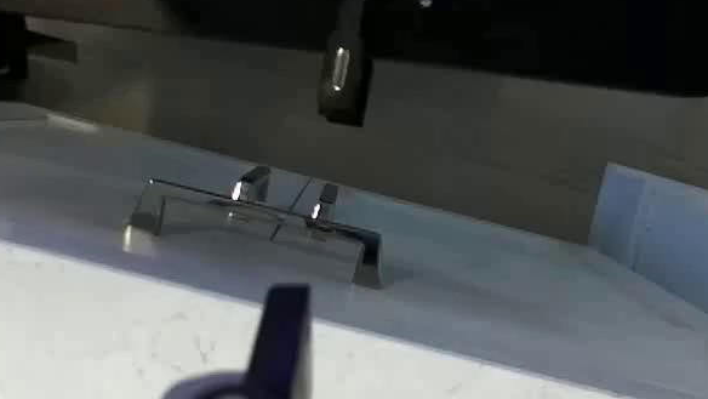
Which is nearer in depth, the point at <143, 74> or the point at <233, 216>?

point at <233, 216>

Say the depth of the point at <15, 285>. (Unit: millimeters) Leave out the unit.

355

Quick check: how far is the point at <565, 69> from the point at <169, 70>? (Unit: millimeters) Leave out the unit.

845

